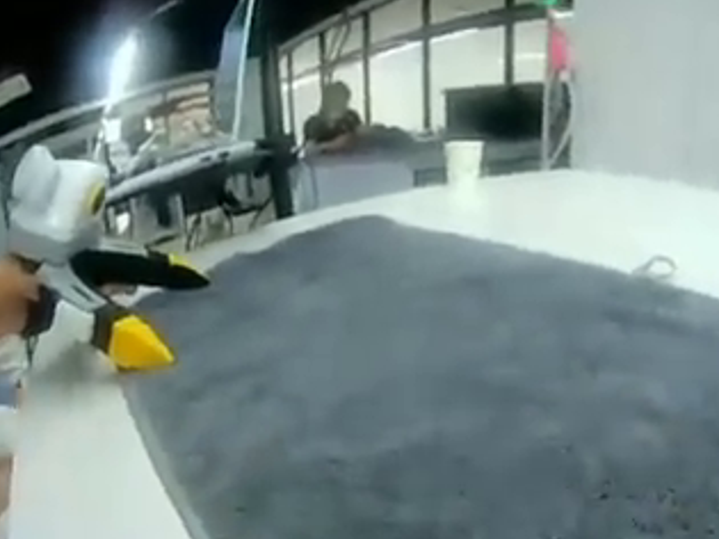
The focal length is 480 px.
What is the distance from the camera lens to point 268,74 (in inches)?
31.24

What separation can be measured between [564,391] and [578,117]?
2.984 m

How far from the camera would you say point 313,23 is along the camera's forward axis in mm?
5919

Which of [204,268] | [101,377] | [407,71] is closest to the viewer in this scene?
[101,377]

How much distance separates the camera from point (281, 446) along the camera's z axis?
0.632ft

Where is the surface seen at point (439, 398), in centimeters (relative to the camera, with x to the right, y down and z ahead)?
(3.5, 5.7, 20.5)

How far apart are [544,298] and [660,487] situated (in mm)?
180

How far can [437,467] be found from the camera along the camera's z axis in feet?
0.532

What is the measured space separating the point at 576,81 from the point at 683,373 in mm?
2957

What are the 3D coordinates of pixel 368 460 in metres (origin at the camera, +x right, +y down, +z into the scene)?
(0.002, 0.071, 0.174)

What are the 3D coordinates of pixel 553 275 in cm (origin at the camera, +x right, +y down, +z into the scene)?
(14.2, 0.1, 33.9)

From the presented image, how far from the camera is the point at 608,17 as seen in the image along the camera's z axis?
7.889ft

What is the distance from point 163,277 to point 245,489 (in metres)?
0.301

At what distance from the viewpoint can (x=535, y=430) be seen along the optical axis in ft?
0.556

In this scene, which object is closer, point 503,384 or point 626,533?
point 626,533

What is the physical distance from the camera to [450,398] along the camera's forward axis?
0.203 m

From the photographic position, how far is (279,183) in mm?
847

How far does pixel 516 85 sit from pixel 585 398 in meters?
3.908

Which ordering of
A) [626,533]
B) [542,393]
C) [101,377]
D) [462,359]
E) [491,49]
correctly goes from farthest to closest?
[491,49] > [101,377] > [462,359] > [542,393] > [626,533]

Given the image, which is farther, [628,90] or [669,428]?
[628,90]

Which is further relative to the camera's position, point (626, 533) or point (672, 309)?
point (672, 309)

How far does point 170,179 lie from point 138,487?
525 mm

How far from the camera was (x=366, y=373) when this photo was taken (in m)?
0.238
